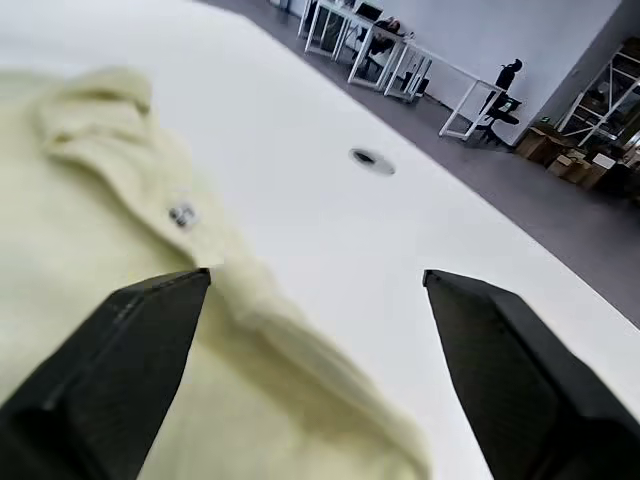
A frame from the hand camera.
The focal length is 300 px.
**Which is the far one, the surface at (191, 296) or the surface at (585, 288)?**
the surface at (585, 288)

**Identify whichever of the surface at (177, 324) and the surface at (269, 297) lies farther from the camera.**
the surface at (269, 297)

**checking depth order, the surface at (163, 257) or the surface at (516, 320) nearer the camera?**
the surface at (516, 320)

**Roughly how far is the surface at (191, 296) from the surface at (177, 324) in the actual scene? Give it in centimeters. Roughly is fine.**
1 cm

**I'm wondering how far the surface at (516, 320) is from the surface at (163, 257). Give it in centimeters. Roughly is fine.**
14 cm

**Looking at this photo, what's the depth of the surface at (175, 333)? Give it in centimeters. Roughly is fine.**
8 cm

